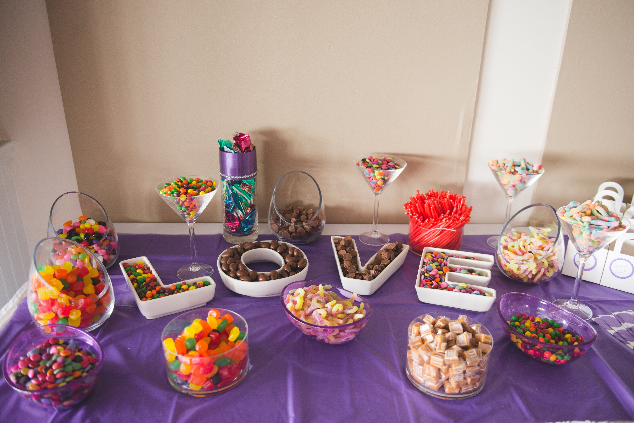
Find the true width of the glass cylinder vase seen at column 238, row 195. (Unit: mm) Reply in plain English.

In reality, the glass cylinder vase seen at column 238, row 195 is 82 millimeters wide.

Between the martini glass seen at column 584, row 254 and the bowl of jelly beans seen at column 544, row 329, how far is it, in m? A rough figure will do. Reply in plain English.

Measured point to point, the bowl of jelly beans seen at column 544, row 329 and the martini glass seen at column 584, row 254 are 0.21 meters apart.

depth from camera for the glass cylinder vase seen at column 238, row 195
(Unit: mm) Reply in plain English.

From the lens, the glass cylinder vase seen at column 238, row 195 is about 1473 millimeters away.

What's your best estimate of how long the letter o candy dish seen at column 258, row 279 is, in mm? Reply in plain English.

Tip to tip, the letter o candy dish seen at column 258, row 279 measures about 204 millimeters.

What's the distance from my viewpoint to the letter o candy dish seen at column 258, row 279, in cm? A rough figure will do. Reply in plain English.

The distance between the lens and the letter o candy dish seen at column 258, row 279 is 127 centimeters.

